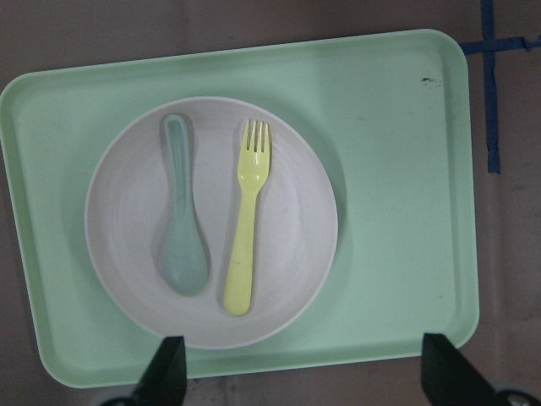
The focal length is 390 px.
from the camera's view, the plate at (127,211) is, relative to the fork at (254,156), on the left.
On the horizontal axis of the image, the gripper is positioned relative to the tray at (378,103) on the left.
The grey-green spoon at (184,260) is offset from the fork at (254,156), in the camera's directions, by 6 cm to the left, 9 cm down and 1 cm forward.
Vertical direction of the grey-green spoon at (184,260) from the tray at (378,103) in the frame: down
